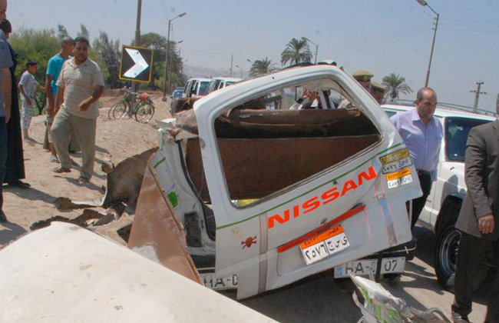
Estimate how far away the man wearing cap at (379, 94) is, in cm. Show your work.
Edges: (378, 82), (379, 103)
Real size ≈ 30.5 cm
Size in pixels = √((379 - 378)² + (103 - 82)²) = 21 px
Focal length ≈ 480 px
Depth = focal length × real size / size in pixels = 480 × 30.5 / 21 = 697.1 cm
